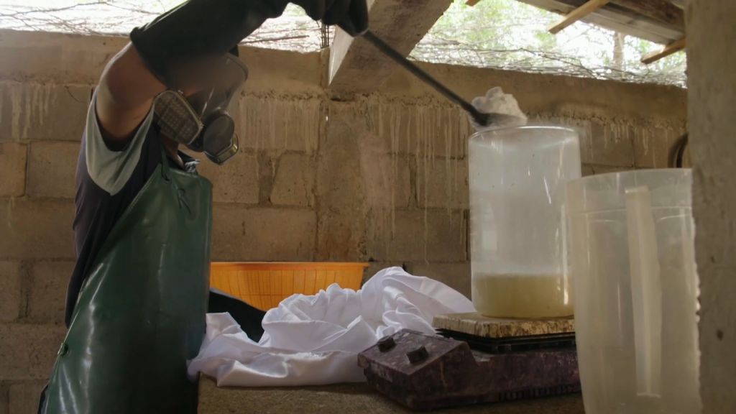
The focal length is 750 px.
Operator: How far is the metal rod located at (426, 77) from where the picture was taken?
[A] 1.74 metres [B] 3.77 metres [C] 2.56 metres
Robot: A
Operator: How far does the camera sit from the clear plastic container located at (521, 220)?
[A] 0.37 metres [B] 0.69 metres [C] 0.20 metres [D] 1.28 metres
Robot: D
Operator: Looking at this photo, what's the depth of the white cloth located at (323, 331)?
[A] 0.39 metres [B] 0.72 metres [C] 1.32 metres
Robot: C
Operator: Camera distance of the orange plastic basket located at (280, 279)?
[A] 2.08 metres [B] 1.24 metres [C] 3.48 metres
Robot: A
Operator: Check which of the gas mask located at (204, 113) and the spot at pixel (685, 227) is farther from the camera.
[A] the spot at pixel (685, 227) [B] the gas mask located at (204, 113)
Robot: B
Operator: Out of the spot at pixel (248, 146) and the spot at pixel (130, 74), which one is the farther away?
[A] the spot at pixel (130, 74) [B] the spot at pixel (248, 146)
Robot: B
